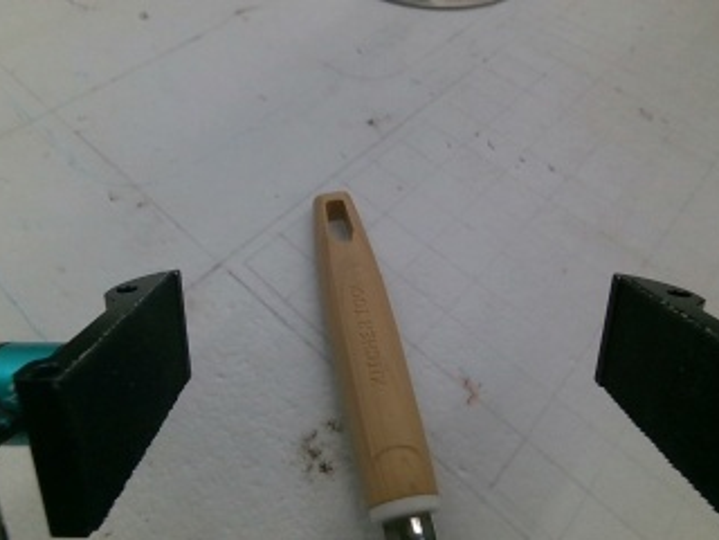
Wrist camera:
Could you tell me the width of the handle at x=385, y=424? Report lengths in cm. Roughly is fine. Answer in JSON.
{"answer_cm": 2}
